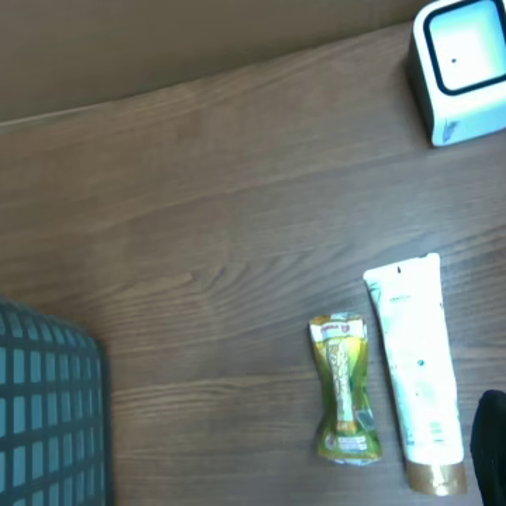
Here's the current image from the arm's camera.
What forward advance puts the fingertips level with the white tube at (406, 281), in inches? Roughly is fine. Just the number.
12

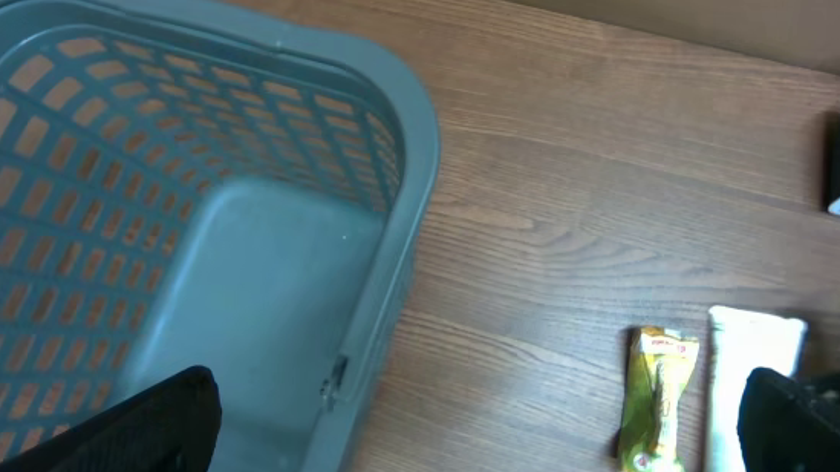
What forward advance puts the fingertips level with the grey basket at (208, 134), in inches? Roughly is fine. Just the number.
13

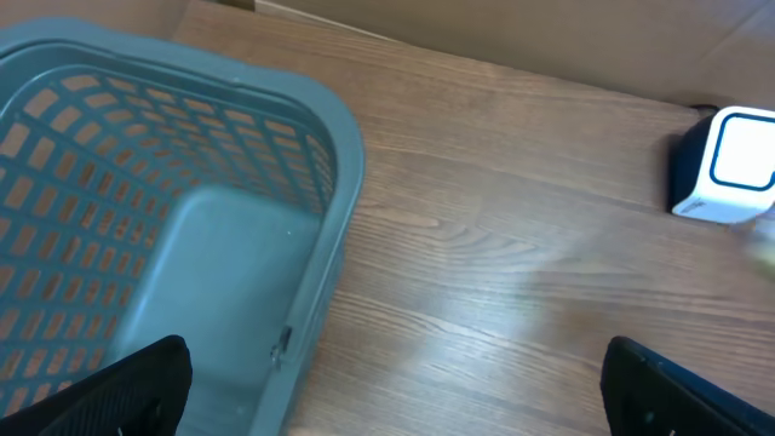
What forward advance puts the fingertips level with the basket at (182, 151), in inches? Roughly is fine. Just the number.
13

